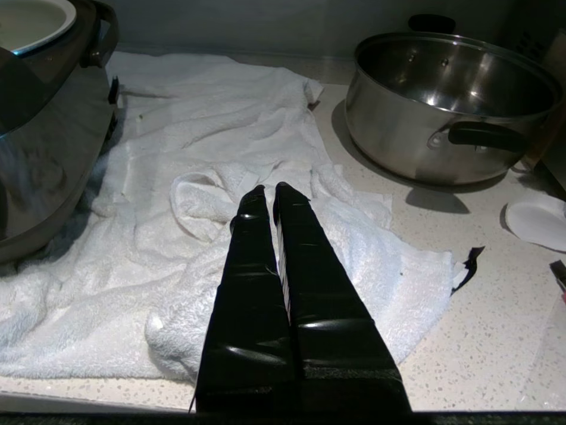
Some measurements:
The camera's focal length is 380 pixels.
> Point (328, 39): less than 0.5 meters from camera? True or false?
false
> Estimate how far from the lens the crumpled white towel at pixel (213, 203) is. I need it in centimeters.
around 41.2 centimeters
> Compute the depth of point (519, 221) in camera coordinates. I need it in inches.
around 19.0 inches
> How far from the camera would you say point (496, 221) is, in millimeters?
around 483 millimeters
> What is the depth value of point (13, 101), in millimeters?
around 255 millimeters
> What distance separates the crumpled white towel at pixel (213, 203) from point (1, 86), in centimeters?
around 21.8 centimeters
